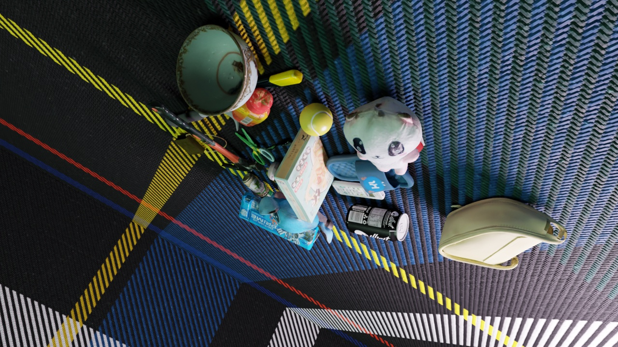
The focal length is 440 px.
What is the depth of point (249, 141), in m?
1.120
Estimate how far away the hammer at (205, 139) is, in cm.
115.8
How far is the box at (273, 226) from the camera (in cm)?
135.5
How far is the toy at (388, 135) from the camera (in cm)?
79.3
